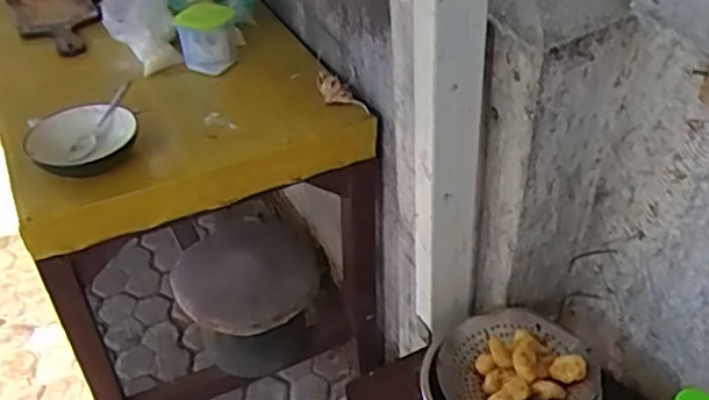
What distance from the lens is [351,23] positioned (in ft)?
3.947

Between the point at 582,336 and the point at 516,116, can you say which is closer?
the point at 516,116

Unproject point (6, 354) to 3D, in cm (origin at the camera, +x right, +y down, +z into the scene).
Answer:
(-88.3, 39.1, 178.9)

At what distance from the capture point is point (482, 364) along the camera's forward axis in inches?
32.18

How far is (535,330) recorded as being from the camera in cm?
83.2

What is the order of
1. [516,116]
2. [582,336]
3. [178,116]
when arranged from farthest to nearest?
[178,116] > [582,336] > [516,116]

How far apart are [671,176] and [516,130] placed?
6.06 inches

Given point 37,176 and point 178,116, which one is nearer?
point 37,176

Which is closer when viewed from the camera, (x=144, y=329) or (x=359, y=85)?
(x=359, y=85)

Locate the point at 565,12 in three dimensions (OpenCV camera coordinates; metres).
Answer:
(0.194, -0.172, 0.647)

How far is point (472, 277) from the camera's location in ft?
2.871

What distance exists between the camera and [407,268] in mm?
1108

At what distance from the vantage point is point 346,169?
1.253 m

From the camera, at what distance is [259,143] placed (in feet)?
3.884

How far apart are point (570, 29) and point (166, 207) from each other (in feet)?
2.290

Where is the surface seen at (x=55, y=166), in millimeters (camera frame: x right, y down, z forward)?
(-453, -50, 1067)

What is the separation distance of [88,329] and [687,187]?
3.304ft

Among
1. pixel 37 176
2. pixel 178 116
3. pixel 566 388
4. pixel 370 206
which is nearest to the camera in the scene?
pixel 566 388

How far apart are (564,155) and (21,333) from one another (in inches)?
62.61

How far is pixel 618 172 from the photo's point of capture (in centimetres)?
75.1

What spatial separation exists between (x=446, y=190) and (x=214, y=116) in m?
0.578

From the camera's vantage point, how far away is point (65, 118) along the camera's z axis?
3.890 feet

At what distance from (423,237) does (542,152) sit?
0.562 feet
